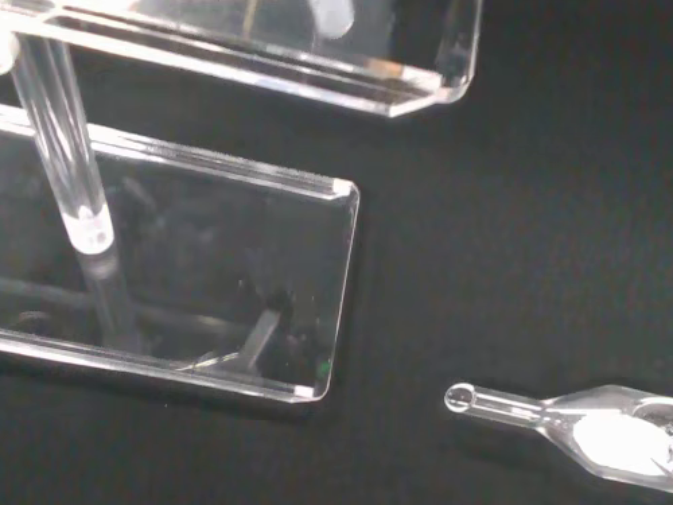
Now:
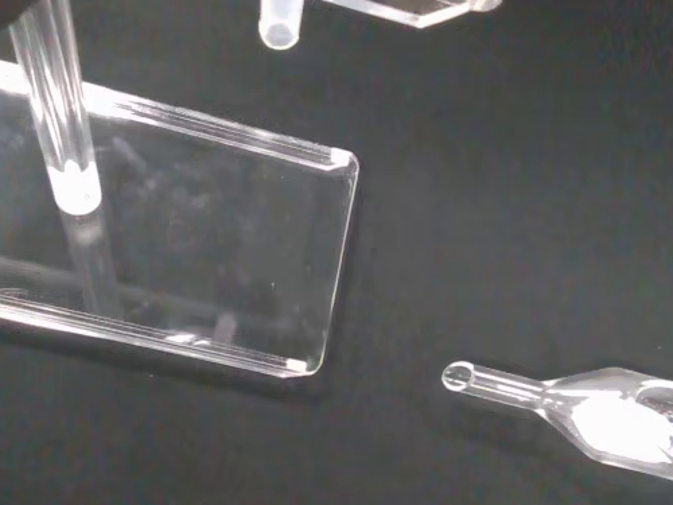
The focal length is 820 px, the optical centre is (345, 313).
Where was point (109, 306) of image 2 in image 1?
[124, 339]
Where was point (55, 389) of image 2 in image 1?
[75, 421]
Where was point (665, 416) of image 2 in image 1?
[664, 430]
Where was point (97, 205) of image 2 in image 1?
[110, 244]
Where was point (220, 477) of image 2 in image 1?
[233, 501]
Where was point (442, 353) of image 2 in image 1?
[444, 374]
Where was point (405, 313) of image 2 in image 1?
[408, 336]
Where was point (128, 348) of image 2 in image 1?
[144, 379]
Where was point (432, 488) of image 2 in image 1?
out of view
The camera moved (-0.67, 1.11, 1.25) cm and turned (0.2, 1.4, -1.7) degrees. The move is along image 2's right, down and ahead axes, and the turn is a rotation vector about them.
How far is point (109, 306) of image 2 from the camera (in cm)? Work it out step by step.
Same point in image 1: (124, 339)
Lens distortion: small
Without the rotation = (124, 339) rotated by (-0.2, -1.4, 1.7) degrees = (102, 335)
Disparity in y = 335 - 306 = 29 px
Pixels from centre = 335 - 313 = 22 px
Depth = (focal length * move down - pixels from centre * move ahead) / disparity = (820 * 1.11 - 22 * 1.25) / 29 = (910.2 - 27.5) / 29 = 882.7 / 29 = 30.4 cm
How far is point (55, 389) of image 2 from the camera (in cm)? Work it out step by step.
Same point in image 1: (75, 421)
Lens distortion: small
Without the rotation = (75, 421) rotated by (-0.2, -1.4, 1.7) degrees = (49, 416)
Disparity in y = 416 - 389 = 27 px
Pixels from centre = 416 - 313 = 103 px
Depth = (focal length * move down - pixels from centre * move ahead) / disparity = (820 * 1.11 - 103 * 1.25) / 27 = (910.2 - 128.75) / 27 = 781.45 / 27 = 28.9 cm
